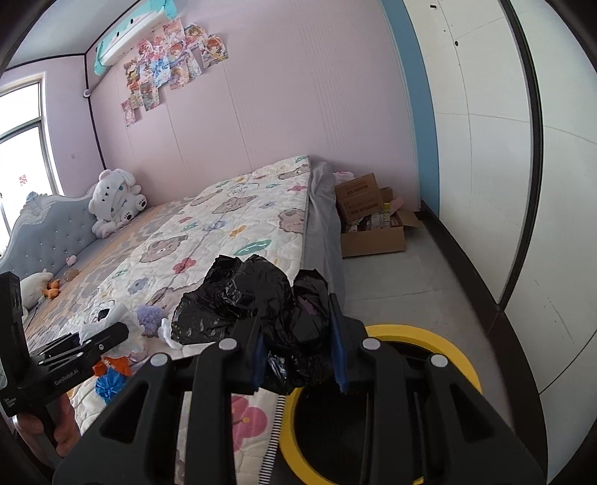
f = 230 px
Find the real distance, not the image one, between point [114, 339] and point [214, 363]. 18.1 cm
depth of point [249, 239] 65.3 cm
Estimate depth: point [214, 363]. 6.3 cm
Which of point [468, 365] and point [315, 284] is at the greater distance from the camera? point [468, 365]
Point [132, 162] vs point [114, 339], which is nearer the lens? point [114, 339]
